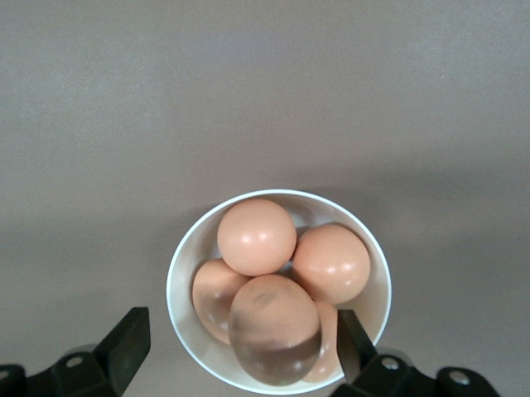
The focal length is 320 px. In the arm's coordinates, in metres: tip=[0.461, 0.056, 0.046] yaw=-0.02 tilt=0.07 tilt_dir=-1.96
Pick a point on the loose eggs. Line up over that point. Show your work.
Loose eggs: pixel (270, 284)
Spot straight below the gripper: (245, 316)
Offset right in the picture ~ 0.013 m
Offset up in the picture ~ 0.021 m
Picture right, in the arm's axes = (cos(yaw), sin(yaw)) = (cos(-0.02), sin(-0.02)) = (1.000, -0.020)
Picture up, in the arm's axes = (-sin(yaw), cos(yaw)) = (0.020, 1.000)
Move = offset right * picture right + offset up * picture up = 0.013 * (1.000, -0.020) + 0.021 * (0.020, 1.000) = (0.013, 0.021) m
Goal = tip + move = (0.461, 0.056) + (0.013, 0.021) = (0.474, 0.077) m
Length of the move = sqrt(0.013**2 + 0.021**2) = 0.025 m
Lined up to begin with (within 0.02 m)? 0.025 >= 0.02, so no
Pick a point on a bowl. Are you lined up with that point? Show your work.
Bowl: pixel (185, 281)
Spot straight below the gripper: (245, 316)
Offset right in the picture ~ -0.036 m
Offset up in the picture ~ 0.009 m
Picture right, in the arm's axes = (cos(yaw), sin(yaw)) = (cos(-0.02), sin(-0.02)) = (1.000, -0.020)
Picture up, in the arm's axes = (-sin(yaw), cos(yaw)) = (0.020, 1.000)
Move = offset right * picture right + offset up * picture up = -0.036 * (1.000, -0.020) + 0.009 * (0.020, 1.000) = (-0.036, 0.010) m
Goal = tip + move = (0.461, 0.056) + (-0.036, 0.010) = (0.425, 0.066) m
Length of the move = sqrt((-0.036)**2 + 0.010**2) = 0.037 m
Lined up (within 0.02 m)? 0.037 >= 0.02, so no
